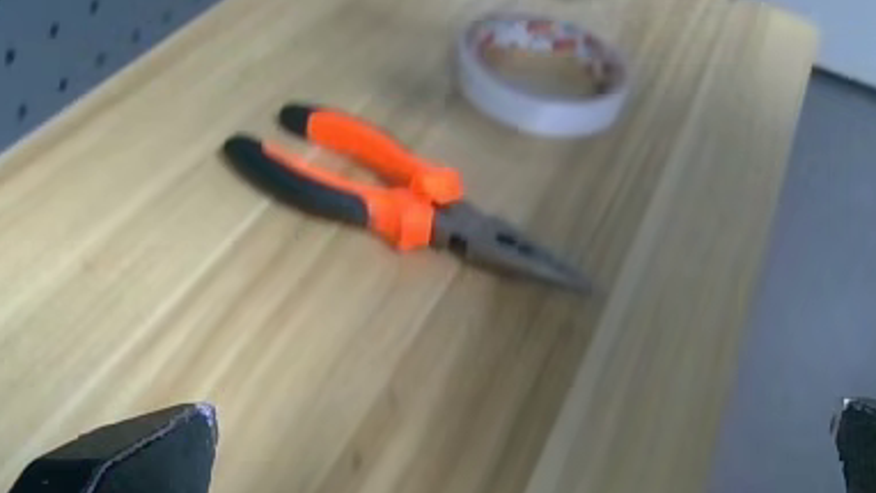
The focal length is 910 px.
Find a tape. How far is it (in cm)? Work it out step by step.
Pixel: (544, 76)
Opposite edges: (457, 70), (626, 83)
Span in pixels = √((626 - 457)² + (83 - 70)²) = 169 px
Actual span ≈ 8.5 cm
Depth = focal length × actual span / span in pixels = 910 × 8.5 / 169 = 45.8 cm
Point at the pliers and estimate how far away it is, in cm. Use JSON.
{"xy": [423, 212], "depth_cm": 35.0}
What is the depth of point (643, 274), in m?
0.374
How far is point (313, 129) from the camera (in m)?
0.384
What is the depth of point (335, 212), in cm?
35.1
